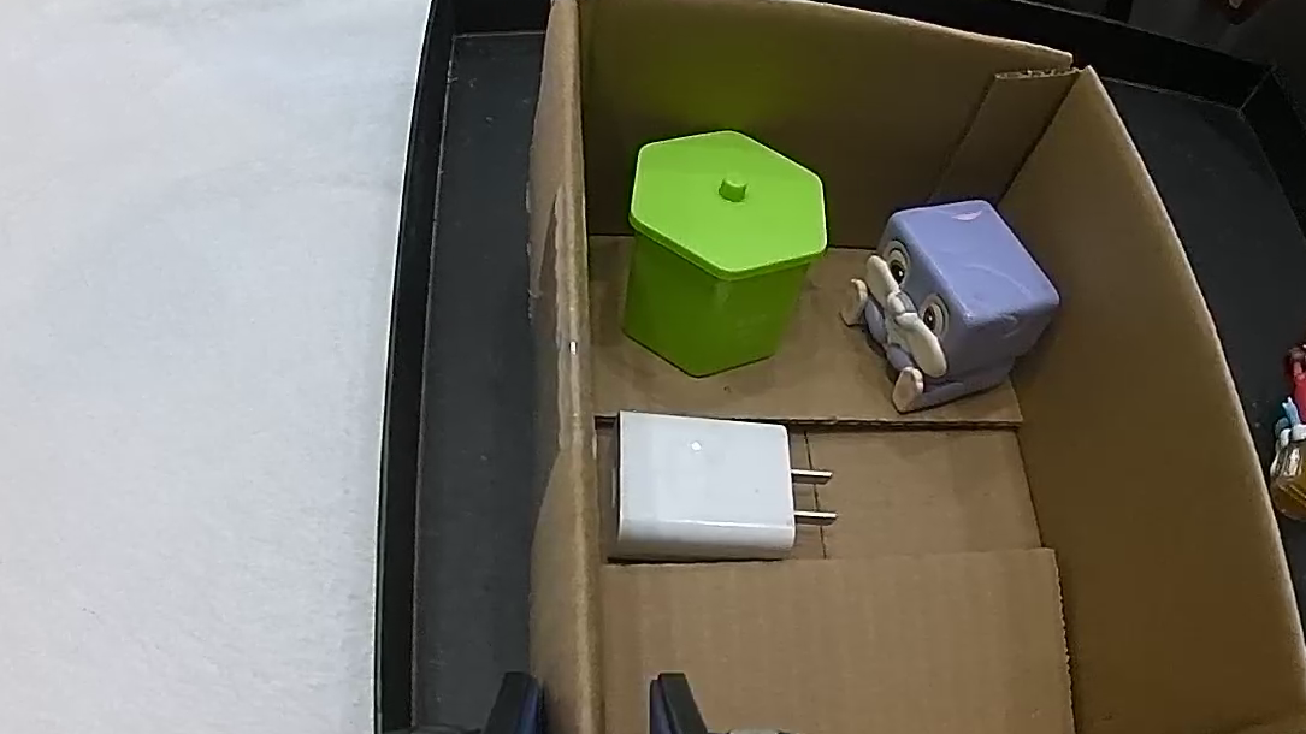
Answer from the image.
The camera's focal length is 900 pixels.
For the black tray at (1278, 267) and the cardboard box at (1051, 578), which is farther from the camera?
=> black tray
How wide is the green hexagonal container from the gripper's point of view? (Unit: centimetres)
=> 4.8
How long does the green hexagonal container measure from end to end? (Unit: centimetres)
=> 7.1
